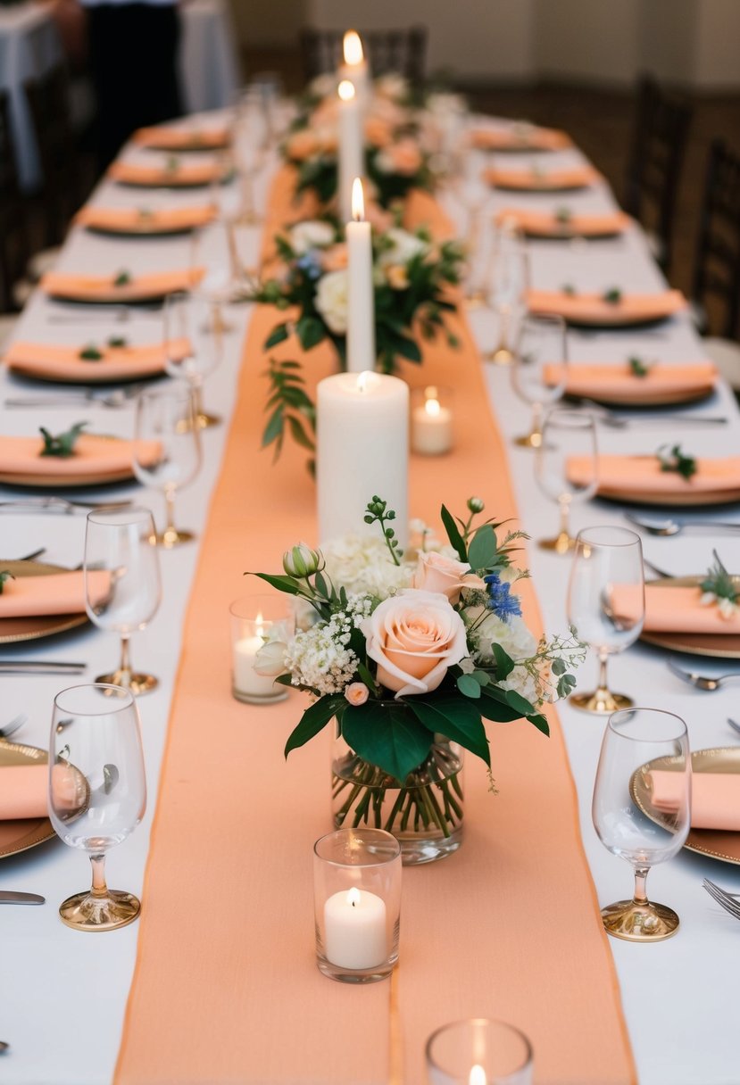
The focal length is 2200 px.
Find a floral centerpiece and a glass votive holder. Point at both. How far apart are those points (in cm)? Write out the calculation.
Floral centerpiece: pixel (412, 669), depth ≈ 161.0 cm
Glass votive holder: pixel (357, 904), depth ≈ 157.4 cm
Gap in the image plane ≈ 17.1 cm
Depth gap = 161.0 - 157.4 = 3.6 cm
Distance = sqrt(gap in the image plane^2 + depth gap^2) = sqrt(17.1^2 + 3.6^2) = 17.5 cm
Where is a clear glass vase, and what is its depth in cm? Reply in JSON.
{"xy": [405, 803], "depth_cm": 173.1}
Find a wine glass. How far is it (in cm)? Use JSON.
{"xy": [96, 792], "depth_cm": 158.4}
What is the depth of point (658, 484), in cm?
247.0
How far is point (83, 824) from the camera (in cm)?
159.4
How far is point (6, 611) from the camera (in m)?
2.12
